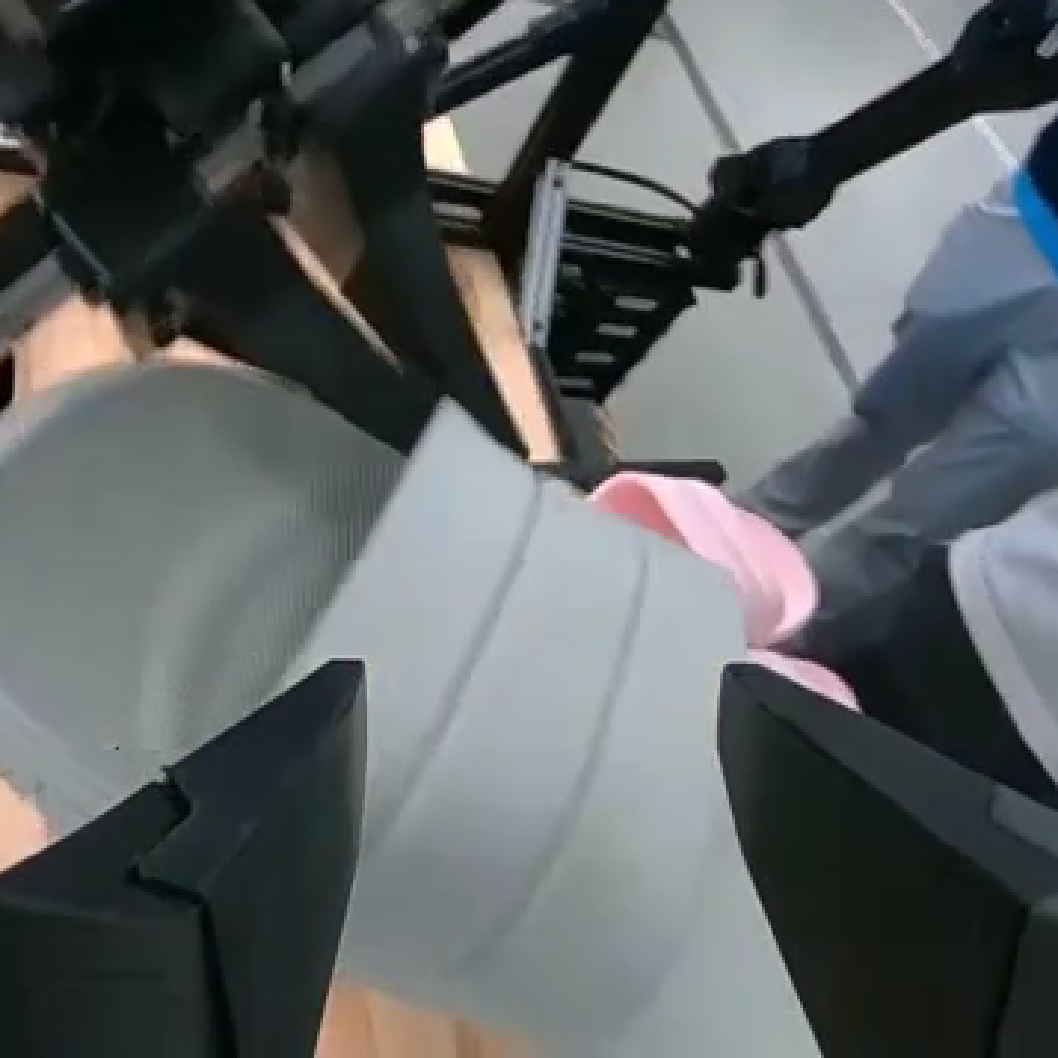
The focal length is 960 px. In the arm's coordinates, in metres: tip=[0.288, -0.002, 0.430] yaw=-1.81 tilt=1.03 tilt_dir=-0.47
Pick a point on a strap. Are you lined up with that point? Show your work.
Strap: pixel (526, 689)
Spot straight below the gripper: (433, 818)
Error right in the image: about 0.012 m
Error up in the image: about 0.019 m
Image right, in the arm's axes = (cos(yaw), sin(yaw)) = (cos(-1.81), sin(-1.81)) = (-0.237, -0.972)
Image up, in the arm's axes = (-sin(yaw), cos(yaw)) = (0.972, -0.237)
Move = error right * image right + error up * image up = 0.012 * (-0.237, -0.972) + 0.019 * (0.972, -0.237) = (0.016, -0.016) m
Target = tip + move = (0.288, -0.002) + (0.016, -0.016) = (0.304, -0.018) m
Distance to move = sqrt(0.016^2 + (-0.016)^2) = 0.023 m
Lined up (within 0.02 m)? 0.023 >= 0.02, so no
